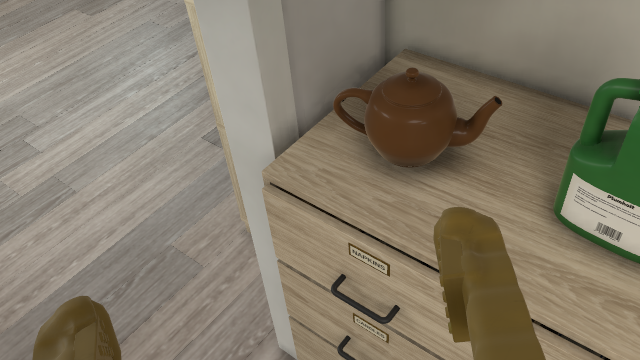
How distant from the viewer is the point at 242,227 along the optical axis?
1915 mm

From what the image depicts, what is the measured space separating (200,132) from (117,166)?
0.351 m

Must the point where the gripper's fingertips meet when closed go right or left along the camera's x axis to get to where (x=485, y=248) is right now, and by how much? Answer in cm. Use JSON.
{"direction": "right", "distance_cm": 5.6}

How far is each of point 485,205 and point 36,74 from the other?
258.0 centimetres

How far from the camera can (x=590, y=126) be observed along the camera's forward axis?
685mm

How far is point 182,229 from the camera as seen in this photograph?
1929 millimetres

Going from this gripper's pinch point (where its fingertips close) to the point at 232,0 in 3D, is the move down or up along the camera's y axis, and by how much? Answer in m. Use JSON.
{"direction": "up", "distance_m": 0.288}

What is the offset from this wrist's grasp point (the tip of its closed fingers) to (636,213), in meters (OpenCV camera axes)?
(0.389, 0.007, 0.497)

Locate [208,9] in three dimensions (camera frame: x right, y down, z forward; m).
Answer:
(-0.168, -0.257, 0.847)

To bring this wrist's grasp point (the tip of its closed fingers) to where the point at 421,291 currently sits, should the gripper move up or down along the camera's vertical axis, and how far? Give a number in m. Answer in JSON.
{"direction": "down", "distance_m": 0.121}

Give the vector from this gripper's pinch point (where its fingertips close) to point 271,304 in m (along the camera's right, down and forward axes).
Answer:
(-0.109, 0.281, 1.246)

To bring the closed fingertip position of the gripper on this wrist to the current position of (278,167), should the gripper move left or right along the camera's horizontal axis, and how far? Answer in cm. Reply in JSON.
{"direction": "left", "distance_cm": 5.3}

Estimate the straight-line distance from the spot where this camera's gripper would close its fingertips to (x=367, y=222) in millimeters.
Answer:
636

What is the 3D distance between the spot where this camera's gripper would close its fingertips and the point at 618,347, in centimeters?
60.4

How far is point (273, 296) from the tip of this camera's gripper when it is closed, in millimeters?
1236

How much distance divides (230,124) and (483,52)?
47.6 centimetres

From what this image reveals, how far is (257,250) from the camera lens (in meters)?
1.270

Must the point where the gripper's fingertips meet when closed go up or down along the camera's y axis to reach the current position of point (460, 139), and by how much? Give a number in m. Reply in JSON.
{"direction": "up", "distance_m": 0.093}

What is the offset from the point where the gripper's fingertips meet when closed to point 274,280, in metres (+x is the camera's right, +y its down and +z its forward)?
(-0.093, 0.202, 1.141)

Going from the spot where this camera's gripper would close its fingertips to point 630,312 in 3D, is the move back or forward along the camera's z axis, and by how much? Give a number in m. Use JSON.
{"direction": "forward", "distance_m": 0.497}
